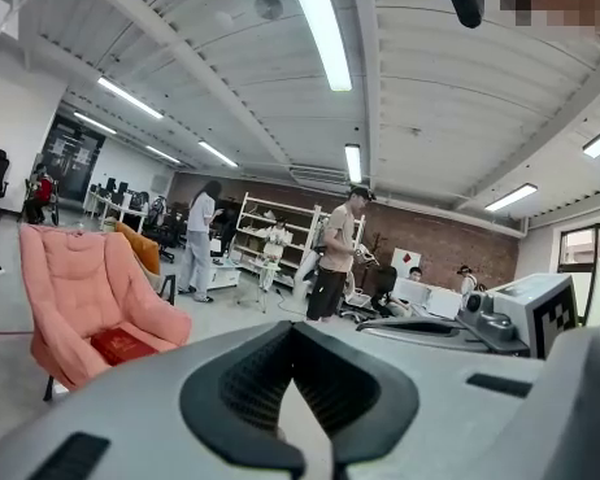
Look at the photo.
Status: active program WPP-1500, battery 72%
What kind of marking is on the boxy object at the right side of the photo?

It has a black and white pattern of squares, like a square printed marker.

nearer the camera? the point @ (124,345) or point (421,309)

The point @ (124,345)

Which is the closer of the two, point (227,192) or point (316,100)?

Point (316,100)

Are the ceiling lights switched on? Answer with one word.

Yes

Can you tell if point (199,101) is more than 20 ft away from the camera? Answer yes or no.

No

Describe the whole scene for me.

This is a large open indoor workspace with a white ceiling, long bright lights and a brick wall at the back. Several people are standing or sitting around the room among desks, shelves and equipment. A dark gripper is in the foreground, with a padded armchair off to the left.

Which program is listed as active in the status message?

The active program is WPP-1500.

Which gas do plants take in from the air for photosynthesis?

Carbon dioxide

